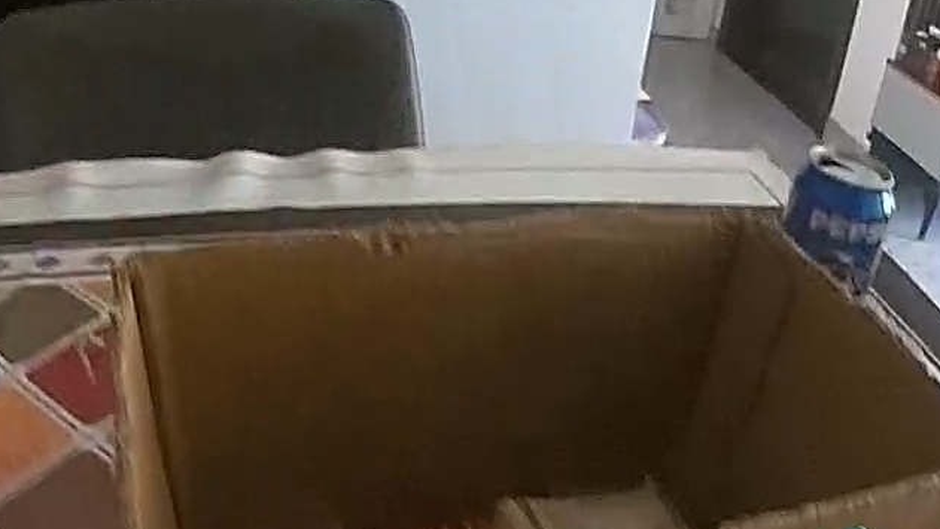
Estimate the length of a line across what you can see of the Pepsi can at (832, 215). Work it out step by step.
True size ~ 6.0 cm
Edge pixels: (788, 201), (885, 233)
Size in pixels = sqrt((885 - 788)**2 + (233 - 201)**2) = 102 px
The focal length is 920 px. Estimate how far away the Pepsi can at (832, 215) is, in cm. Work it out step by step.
Distance from the camera = focal length * true size / size in pixels = 920 * 6.0 / 102 = 54.1 cm
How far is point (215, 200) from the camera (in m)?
0.611
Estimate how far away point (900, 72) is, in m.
2.364
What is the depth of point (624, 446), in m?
0.395
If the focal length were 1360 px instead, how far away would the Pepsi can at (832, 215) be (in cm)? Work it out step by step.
Distance from the camera = focal length * true size / size in pixels = 1360 * 6.0 / 102 = 80.0 cm
